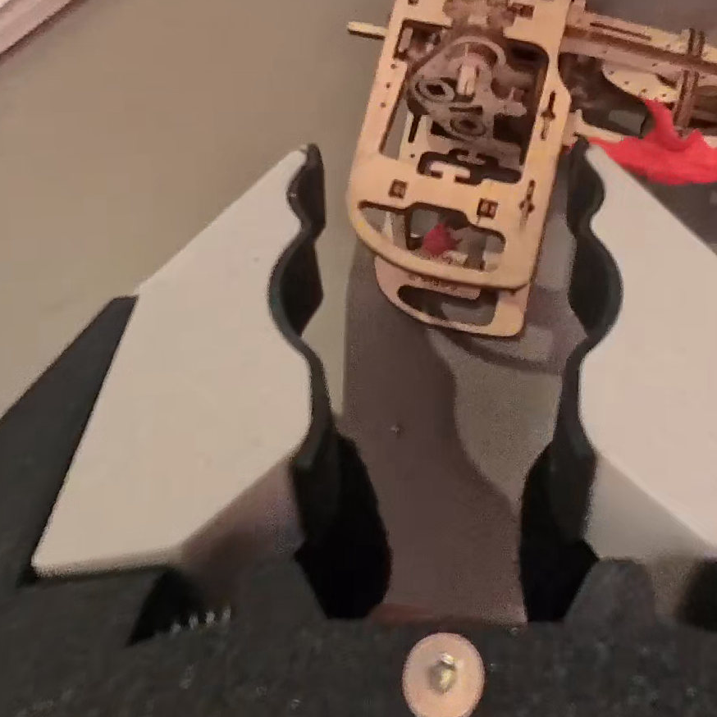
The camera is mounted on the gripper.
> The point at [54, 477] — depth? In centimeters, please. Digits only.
8
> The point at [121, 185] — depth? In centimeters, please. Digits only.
18
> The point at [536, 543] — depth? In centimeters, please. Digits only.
16
